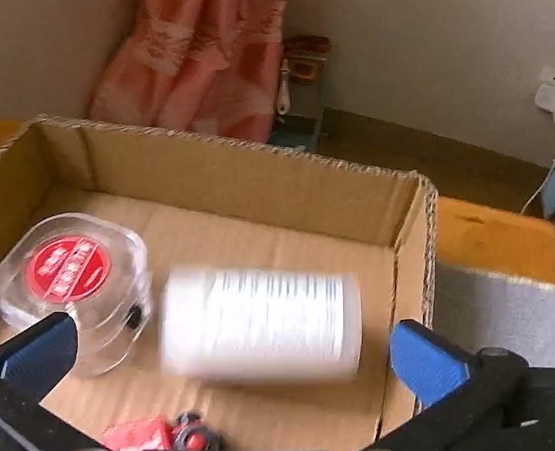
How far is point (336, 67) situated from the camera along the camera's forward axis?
107.1 cm

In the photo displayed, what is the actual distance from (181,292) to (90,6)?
0.619 meters

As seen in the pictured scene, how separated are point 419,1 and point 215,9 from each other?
460mm

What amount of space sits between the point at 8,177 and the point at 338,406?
0.753 feet

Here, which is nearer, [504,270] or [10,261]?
[10,261]

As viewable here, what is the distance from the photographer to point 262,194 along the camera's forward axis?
0.290 m

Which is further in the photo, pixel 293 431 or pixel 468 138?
pixel 468 138

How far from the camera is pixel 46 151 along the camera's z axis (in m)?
0.291

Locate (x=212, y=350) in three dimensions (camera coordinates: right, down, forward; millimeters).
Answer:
(-28, 56, 212)

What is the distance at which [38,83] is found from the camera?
60.1 centimetres

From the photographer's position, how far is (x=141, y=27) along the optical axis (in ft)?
2.472

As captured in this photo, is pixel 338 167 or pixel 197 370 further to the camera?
pixel 338 167

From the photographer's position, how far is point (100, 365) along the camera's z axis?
0.233 metres

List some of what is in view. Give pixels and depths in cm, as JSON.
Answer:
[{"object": "red round label", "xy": [73, 282], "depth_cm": 22.1}, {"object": "white cylindrical plastic bottle", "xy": [261, 322], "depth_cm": 21.6}]

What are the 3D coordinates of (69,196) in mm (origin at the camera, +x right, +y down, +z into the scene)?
(-141, -19, 311)

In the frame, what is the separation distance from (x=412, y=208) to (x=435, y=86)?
2.896 ft

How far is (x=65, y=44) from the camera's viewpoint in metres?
0.634

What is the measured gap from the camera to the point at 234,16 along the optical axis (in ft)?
2.333
